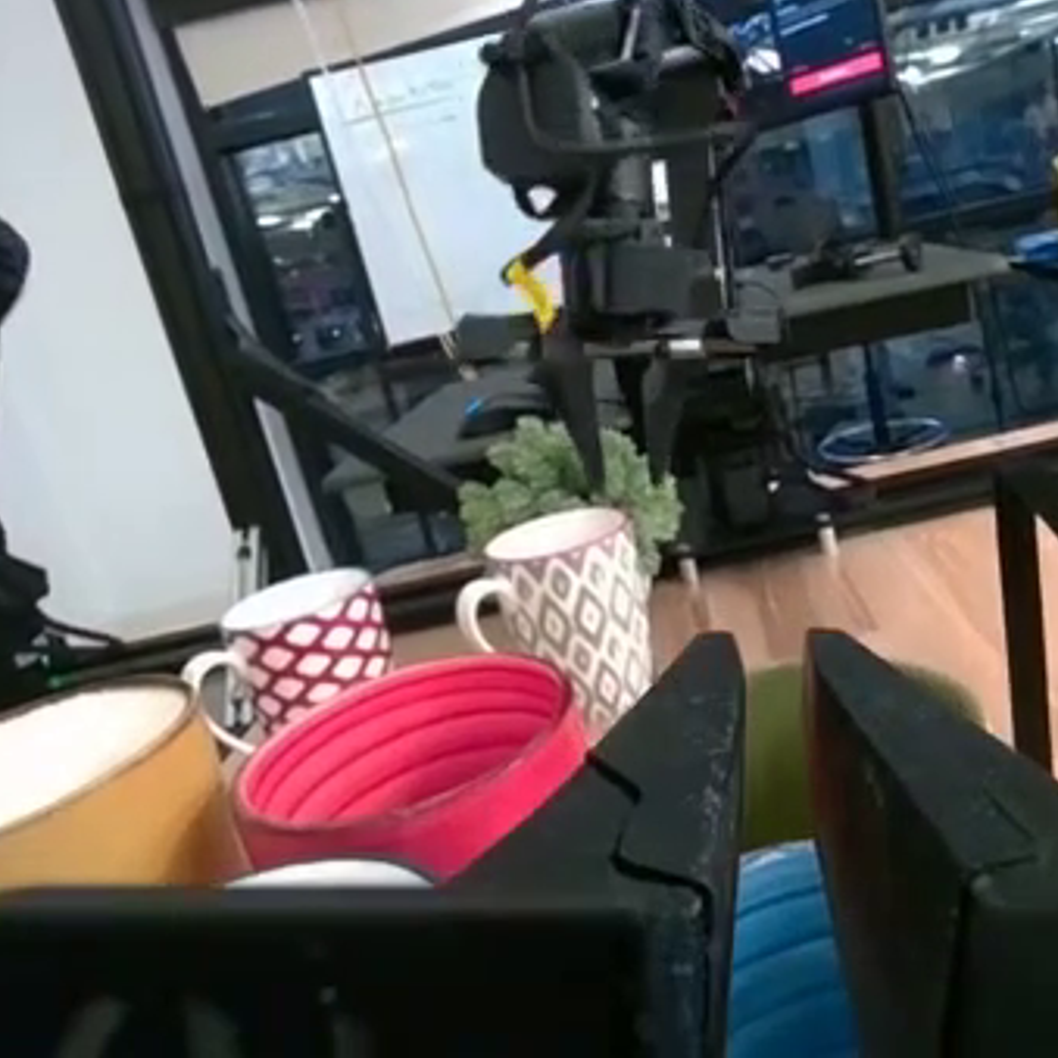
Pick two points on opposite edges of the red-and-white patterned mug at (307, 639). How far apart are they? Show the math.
True size ≈ 8.9 cm
Edges: (229, 685), (375, 600)
Apparent size = √((375 − 229)² + (685 − 600)²) = 169 px
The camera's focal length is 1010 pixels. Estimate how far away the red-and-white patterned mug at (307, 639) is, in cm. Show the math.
Distance = focal length × true size ÷ apparent size = 1010 × 8.9 ÷ 169 = 53.2 cm
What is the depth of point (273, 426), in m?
0.78
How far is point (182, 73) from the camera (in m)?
3.23
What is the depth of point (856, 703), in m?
0.09
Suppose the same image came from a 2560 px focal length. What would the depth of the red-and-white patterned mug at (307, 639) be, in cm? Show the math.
Distance = focal length × true size ÷ apparent size = 2560 × 8.9 ÷ 169 = 134.8 cm
